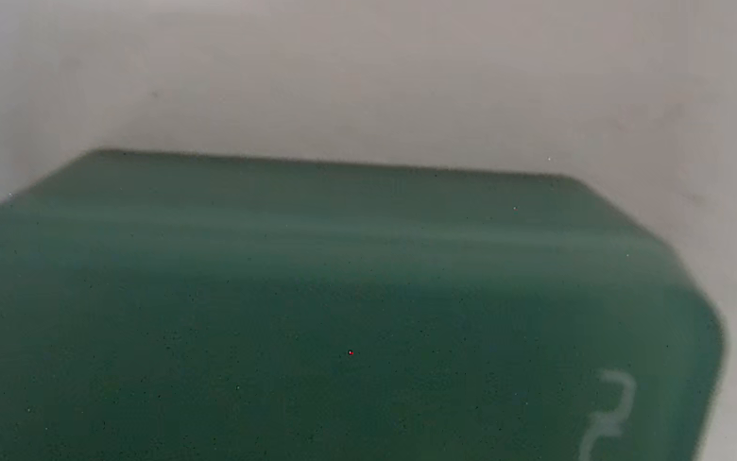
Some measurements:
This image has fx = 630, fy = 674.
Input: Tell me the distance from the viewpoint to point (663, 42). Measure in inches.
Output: Estimated at 2.7 inches.
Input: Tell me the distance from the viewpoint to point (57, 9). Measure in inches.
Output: Estimated at 2.6 inches.
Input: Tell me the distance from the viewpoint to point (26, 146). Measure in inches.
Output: Estimated at 2.8 inches.
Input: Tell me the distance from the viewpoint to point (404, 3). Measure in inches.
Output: Estimated at 2.7 inches.
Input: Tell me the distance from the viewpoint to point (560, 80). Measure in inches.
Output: Estimated at 2.8 inches.
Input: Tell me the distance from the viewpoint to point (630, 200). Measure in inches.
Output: Estimated at 3.0 inches.
